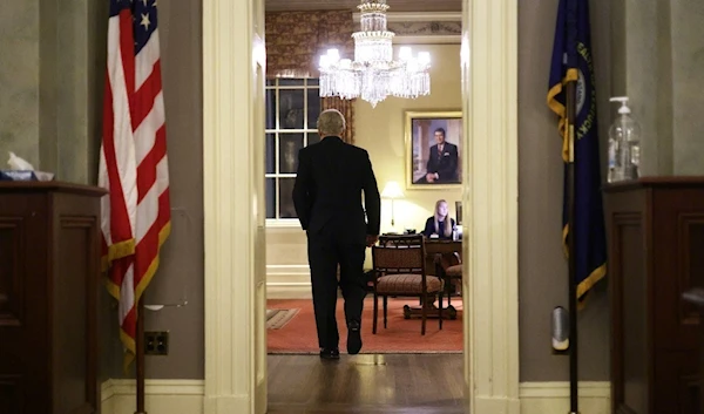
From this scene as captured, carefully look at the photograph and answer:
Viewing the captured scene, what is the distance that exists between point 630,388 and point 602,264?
64cm

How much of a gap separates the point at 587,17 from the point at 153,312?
2.42 metres

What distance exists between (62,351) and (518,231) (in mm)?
2060

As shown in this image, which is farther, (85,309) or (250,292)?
(250,292)

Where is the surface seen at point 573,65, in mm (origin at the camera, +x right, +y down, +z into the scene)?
(975, -626, 3701)

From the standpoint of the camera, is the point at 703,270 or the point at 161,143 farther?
the point at 161,143

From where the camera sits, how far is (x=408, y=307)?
803 cm

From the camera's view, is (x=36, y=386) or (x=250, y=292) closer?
(x=36, y=386)

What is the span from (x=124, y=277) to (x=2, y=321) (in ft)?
3.08

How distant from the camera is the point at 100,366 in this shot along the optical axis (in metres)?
3.43

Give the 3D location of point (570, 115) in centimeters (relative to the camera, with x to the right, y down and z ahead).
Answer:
(96, -40, 368)

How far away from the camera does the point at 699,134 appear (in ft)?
11.4

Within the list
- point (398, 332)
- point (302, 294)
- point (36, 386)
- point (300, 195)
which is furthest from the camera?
point (302, 294)

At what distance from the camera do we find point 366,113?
1054 centimetres

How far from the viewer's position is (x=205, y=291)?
12.8 feet

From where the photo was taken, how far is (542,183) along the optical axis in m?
3.92

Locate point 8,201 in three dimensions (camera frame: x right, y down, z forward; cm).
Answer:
(-114, -2, 280)

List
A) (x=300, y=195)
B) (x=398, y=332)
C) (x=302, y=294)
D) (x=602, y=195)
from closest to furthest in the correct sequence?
1. (x=602, y=195)
2. (x=300, y=195)
3. (x=398, y=332)
4. (x=302, y=294)

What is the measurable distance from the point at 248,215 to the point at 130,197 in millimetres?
550

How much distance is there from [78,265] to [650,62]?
254cm

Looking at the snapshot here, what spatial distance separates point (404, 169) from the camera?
10.5 metres

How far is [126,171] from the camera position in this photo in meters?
3.69

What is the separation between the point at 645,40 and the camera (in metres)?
3.69
